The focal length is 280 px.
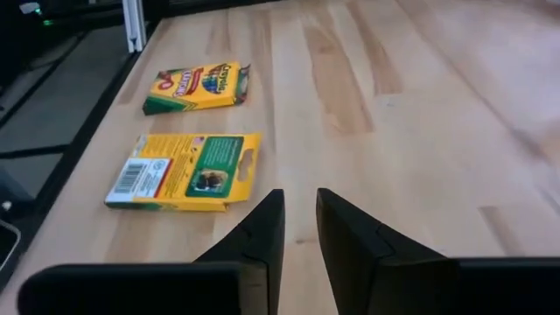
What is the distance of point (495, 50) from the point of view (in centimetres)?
29.9

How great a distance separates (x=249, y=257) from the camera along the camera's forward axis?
6.0cm

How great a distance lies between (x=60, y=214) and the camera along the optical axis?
0.734 feet

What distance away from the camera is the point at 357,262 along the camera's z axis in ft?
0.236

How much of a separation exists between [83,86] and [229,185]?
0.287 meters

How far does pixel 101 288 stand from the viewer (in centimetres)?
3.6

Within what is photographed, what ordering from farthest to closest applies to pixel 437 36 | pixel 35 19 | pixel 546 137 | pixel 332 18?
pixel 35 19 > pixel 332 18 > pixel 437 36 > pixel 546 137

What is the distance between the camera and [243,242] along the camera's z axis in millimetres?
66

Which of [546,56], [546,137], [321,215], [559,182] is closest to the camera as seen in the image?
[321,215]

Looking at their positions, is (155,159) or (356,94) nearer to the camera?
(155,159)

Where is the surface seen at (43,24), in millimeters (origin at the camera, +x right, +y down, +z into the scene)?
(-409, -226, 492)

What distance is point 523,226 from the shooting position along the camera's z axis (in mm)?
173

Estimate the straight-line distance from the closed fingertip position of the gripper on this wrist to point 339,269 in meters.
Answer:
0.029

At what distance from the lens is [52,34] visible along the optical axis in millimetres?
501

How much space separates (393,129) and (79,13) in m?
0.561

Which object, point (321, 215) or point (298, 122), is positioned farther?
point (298, 122)

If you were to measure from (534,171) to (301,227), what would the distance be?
0.548 feet

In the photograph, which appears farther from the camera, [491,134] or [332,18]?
[332,18]

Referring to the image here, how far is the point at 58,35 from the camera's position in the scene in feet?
1.644

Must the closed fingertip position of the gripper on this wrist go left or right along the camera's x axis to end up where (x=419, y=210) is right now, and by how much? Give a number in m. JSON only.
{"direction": "right", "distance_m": 0.083}

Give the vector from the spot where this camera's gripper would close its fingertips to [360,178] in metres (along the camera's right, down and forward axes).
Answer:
(0.051, -0.001, 0.103)

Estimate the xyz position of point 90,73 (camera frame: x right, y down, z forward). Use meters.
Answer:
(-0.256, -0.110, 0.385)

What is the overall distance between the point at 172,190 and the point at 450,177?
0.203 metres

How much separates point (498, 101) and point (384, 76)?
101 mm

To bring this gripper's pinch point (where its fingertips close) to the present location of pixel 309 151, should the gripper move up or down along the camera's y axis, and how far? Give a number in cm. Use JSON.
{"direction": "up", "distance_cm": 2.0}

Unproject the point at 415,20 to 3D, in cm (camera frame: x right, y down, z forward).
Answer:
(17.7, -17.2, 36.5)

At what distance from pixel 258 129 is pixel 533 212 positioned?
0.206 m
